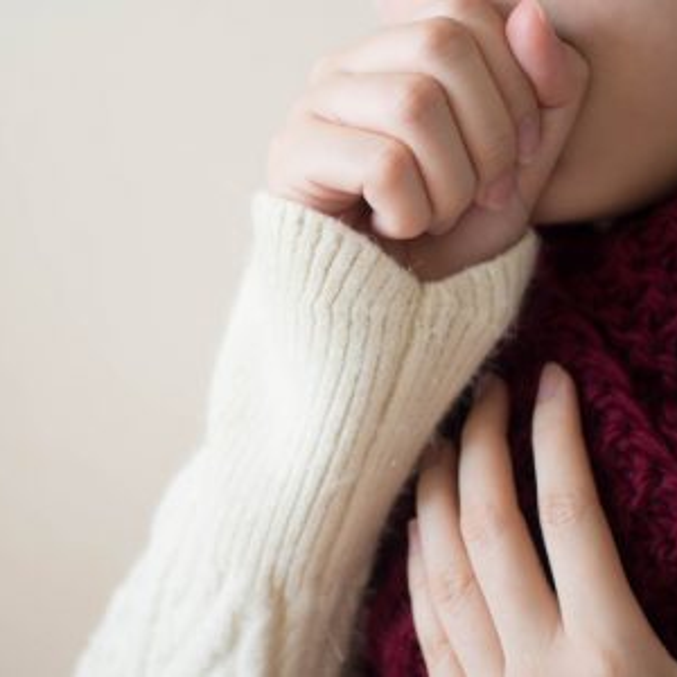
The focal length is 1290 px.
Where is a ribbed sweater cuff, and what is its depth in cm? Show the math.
Pixel: (337, 391)
Opposite edges: (251, 567), (396, 265)
Size in the image = √((396 - 251)² + (567 - 265)²) = 335 px
Actual size ≈ 10.0 cm
Distance from the camera = focal length × actual size / size in the image = 1290 × 10.0 / 335 = 38.5 cm
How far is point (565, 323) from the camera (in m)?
0.386
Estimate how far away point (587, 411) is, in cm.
37.2
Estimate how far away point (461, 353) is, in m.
0.384
